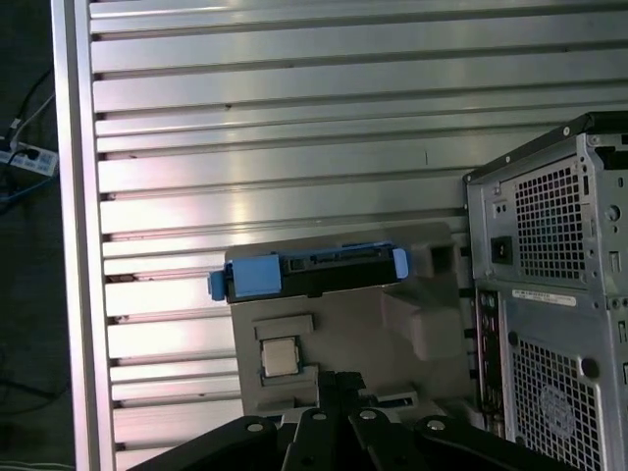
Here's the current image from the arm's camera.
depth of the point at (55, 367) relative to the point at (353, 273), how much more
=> 94.5 centimeters
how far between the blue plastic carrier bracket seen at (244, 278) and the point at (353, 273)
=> 6.1 centimeters
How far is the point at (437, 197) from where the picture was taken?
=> 38.3 centimeters
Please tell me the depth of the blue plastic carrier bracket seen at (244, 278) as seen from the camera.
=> 21.6 centimeters
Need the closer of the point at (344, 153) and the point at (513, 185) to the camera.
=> the point at (513, 185)
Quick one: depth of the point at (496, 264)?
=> 35.2 centimeters
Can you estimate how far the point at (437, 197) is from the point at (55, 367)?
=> 126.9 centimeters
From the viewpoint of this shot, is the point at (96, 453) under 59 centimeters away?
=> yes
